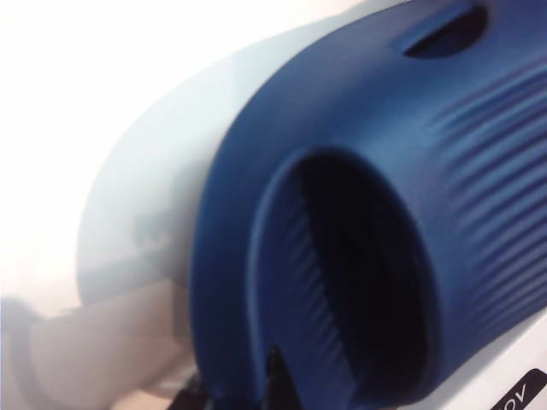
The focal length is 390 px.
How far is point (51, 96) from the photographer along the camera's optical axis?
0.113 meters

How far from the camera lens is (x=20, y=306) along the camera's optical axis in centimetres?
11.7

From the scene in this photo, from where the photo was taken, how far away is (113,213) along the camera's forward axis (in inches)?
4.96

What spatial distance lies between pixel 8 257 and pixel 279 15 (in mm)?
119

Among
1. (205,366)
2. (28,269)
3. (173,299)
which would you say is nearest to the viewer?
(205,366)

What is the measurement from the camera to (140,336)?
0.448ft

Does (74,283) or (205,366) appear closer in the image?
(205,366)

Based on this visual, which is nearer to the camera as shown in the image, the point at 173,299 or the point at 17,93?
the point at 17,93

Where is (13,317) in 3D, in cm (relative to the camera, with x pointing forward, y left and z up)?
(11.7, 8.0, -3.3)

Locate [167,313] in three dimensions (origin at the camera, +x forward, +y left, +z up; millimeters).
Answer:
(140, 41, -38)

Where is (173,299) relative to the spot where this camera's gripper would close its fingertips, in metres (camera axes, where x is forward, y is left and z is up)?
(0.045, 0.030, 0.004)

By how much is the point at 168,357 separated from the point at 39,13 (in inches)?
4.63

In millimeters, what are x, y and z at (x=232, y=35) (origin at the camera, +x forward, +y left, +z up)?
(136, 17, 59)

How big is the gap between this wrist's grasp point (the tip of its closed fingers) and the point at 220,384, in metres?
0.007

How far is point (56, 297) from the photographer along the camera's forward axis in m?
0.122

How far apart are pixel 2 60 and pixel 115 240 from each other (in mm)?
60

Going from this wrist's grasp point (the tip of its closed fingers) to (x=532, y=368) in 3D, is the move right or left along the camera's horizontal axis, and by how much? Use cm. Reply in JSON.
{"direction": "right", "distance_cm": 19.1}

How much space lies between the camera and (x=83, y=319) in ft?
0.416

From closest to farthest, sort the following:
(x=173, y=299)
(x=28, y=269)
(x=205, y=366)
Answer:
1. (x=205, y=366)
2. (x=28, y=269)
3. (x=173, y=299)

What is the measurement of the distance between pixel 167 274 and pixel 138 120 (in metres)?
0.054

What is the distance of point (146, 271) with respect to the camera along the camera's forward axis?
0.439 feet

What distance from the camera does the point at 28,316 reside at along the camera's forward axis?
11.9cm

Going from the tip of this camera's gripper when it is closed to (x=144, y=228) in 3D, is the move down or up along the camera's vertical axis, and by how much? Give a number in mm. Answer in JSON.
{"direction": "up", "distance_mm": 30}

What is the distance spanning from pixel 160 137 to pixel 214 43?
0.123 feet

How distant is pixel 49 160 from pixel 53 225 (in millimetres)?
20

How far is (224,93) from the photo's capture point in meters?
0.137
